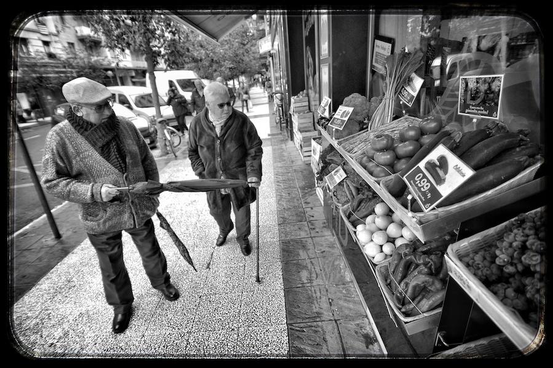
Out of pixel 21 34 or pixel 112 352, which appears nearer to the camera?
pixel 21 34

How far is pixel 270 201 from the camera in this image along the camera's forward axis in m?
4.64

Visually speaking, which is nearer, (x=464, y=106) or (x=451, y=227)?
(x=451, y=227)

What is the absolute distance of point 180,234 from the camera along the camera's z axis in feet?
12.6

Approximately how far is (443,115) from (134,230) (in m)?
2.94

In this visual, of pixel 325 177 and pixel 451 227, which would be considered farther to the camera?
pixel 325 177

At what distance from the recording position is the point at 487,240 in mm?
1188

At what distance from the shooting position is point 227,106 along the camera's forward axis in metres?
2.63

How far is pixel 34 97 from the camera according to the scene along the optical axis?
17547 millimetres

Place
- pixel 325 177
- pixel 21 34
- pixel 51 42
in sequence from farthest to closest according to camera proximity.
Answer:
pixel 51 42 → pixel 325 177 → pixel 21 34

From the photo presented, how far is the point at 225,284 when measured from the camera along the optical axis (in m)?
2.80

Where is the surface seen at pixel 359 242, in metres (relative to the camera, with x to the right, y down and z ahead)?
(0.79, 0.56, 2.40)

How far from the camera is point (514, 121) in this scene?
1682mm

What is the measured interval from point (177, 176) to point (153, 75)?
3.30 metres

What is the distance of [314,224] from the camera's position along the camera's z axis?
380 centimetres

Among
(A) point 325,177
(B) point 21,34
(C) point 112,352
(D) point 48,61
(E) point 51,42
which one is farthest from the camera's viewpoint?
(E) point 51,42

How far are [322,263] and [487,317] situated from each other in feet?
5.80

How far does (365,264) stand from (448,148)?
1.64 m

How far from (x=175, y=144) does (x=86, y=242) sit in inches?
248

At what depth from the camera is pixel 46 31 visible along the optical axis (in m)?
19.9

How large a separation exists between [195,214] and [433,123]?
3734 mm

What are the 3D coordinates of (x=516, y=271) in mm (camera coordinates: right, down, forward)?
(1004, 365, 1058)

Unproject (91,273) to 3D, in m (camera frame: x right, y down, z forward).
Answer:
(-2.32, 1.12, 3.18)
